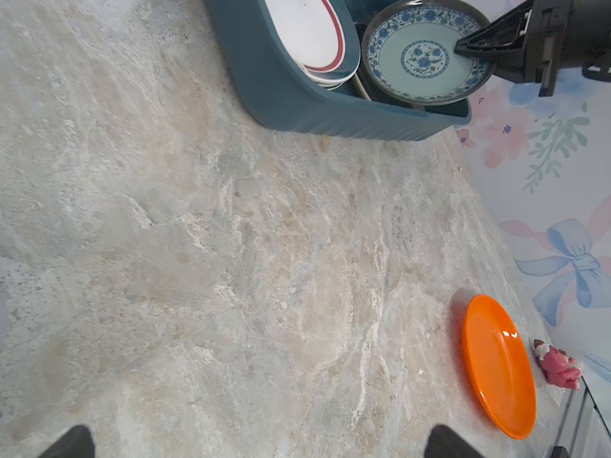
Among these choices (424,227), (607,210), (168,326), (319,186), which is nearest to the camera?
(168,326)

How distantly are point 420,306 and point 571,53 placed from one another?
27.1cm

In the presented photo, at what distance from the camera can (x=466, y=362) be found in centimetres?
40.0

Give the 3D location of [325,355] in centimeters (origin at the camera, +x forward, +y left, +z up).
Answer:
(27.5, -1.4, -9.5)

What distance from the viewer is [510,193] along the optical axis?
663 mm

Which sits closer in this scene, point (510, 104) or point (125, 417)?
point (125, 417)

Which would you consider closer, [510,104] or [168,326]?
[168,326]

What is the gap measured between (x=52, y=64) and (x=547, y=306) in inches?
30.29

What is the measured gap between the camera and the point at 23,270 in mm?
158

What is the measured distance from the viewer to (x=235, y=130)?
0.290m

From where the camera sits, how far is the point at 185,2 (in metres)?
0.301

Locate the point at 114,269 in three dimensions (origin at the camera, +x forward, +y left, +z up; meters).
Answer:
(0.188, 0.111, -0.022)

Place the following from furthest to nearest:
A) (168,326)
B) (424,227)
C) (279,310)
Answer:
(424,227) → (279,310) → (168,326)

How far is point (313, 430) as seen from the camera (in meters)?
0.245

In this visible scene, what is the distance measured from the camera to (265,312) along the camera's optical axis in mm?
250

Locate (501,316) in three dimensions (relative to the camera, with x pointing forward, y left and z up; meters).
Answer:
(0.478, -0.250, -0.108)

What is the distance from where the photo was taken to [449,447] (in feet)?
0.282

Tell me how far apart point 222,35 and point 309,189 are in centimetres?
14.7

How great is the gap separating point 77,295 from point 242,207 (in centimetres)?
13.0

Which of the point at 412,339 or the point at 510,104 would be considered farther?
the point at 510,104

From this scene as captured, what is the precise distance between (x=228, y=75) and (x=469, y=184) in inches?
17.97

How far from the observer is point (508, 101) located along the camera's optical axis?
2.113 ft

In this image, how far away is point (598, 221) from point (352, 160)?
45.1cm
